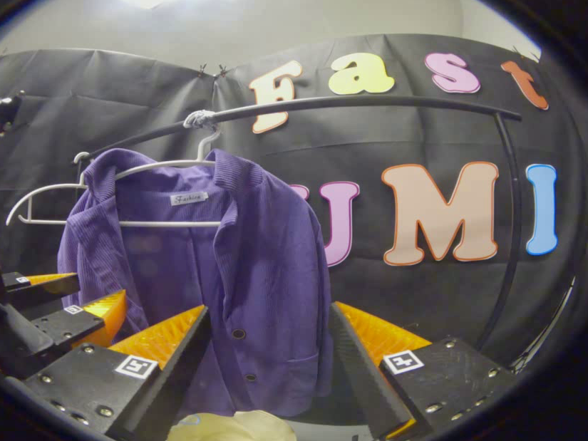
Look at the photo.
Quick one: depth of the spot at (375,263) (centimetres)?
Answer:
63.5 centimetres.
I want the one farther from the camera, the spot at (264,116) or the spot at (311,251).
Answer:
The spot at (264,116).
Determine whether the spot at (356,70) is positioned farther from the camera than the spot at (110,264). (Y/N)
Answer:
Y.
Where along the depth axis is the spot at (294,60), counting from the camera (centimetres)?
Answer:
77.1 centimetres.
